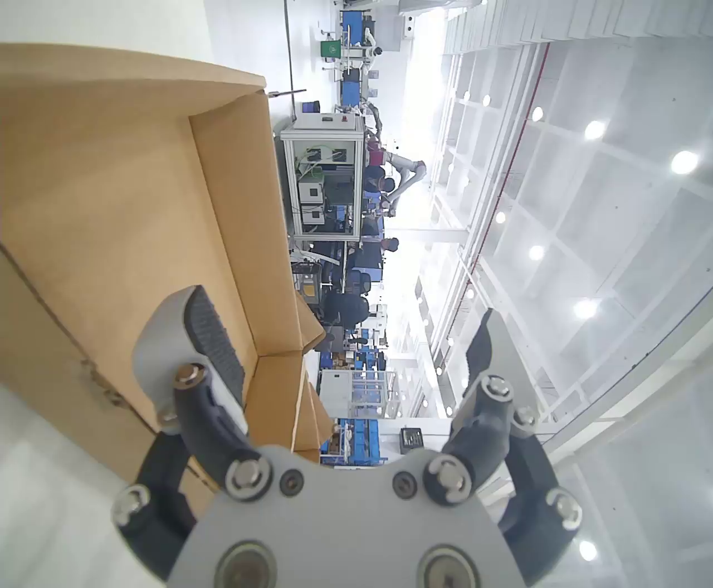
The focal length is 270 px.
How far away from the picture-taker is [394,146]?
192.25 inches

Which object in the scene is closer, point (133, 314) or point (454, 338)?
point (133, 314)

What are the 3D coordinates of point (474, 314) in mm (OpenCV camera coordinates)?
(1963, 259, 4070)

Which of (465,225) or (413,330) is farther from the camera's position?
(413,330)

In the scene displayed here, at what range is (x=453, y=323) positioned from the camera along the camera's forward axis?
4656mm

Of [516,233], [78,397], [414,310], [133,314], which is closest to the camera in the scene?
[78,397]

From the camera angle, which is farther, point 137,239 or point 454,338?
point 454,338

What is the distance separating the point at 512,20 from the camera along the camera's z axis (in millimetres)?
2543

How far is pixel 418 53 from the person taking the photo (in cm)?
429.1

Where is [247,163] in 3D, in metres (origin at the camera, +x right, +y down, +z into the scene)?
(-0.089, -0.120, 0.235)

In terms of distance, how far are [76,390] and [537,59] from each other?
4.116m

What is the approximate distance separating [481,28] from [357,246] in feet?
10.772

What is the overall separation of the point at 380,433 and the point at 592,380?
5.003 metres

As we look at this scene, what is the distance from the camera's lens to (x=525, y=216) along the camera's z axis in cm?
309.1

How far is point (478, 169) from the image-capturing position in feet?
12.931

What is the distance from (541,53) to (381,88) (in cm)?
271.7

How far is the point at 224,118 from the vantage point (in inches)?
8.35

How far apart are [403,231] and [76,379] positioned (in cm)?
436.8

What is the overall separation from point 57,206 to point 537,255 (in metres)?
3.641

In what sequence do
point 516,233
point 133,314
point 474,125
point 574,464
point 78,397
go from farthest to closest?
point 474,125 > point 516,233 > point 574,464 > point 133,314 > point 78,397

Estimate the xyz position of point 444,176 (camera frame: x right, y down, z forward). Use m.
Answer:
(1.841, -2.299, 4.991)

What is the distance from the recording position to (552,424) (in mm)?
2448

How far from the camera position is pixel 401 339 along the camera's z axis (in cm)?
531.1
